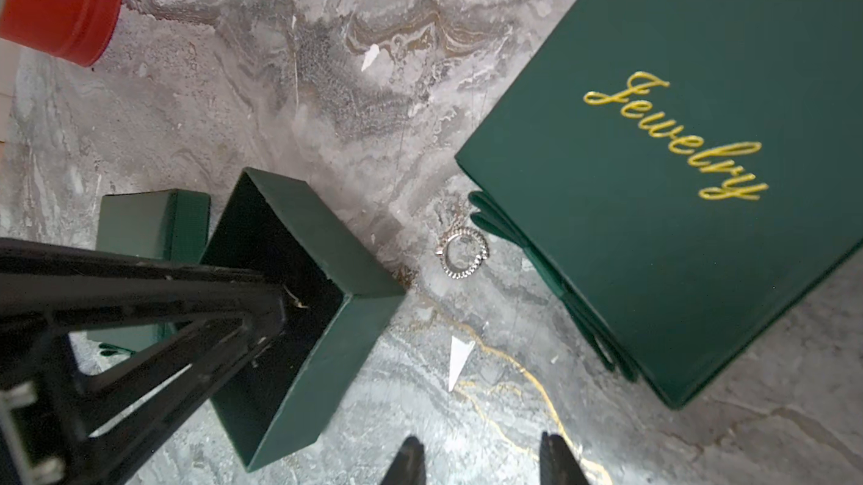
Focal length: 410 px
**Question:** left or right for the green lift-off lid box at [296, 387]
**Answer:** left

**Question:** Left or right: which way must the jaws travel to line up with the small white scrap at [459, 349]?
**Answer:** left

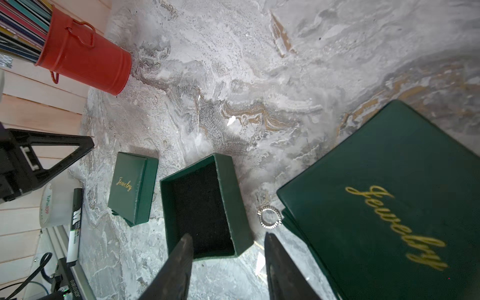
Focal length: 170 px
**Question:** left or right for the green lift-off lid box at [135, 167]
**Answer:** left

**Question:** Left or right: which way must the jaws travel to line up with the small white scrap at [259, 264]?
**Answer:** right

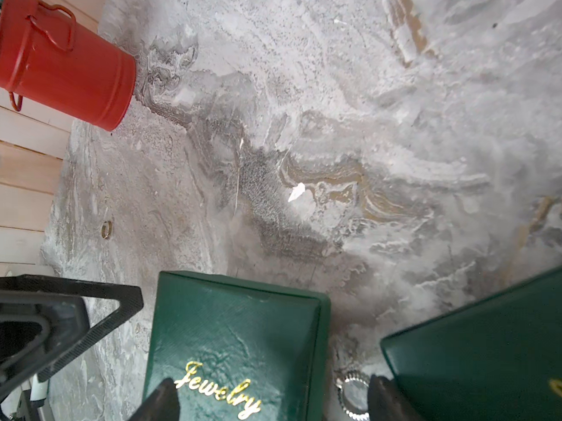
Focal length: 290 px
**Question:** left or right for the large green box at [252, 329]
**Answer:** left

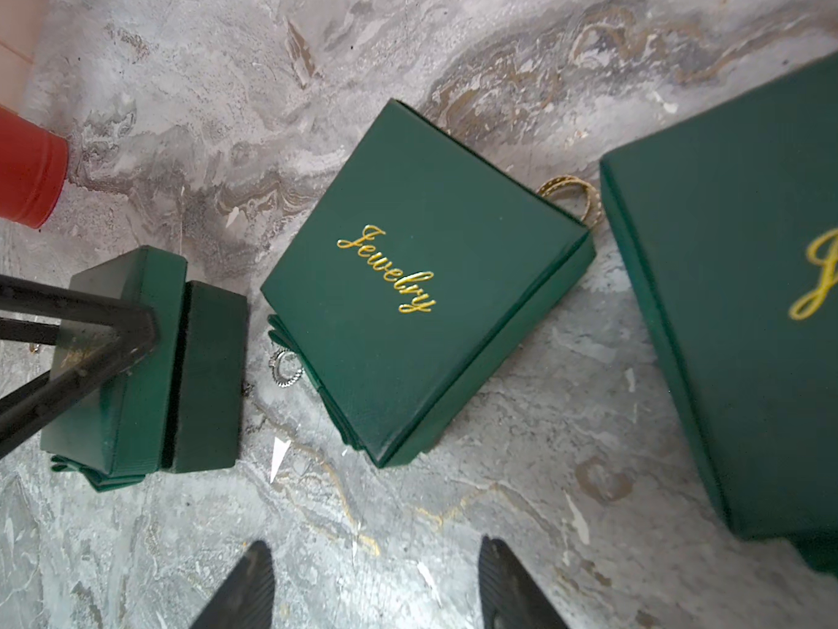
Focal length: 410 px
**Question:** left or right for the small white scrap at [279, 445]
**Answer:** left

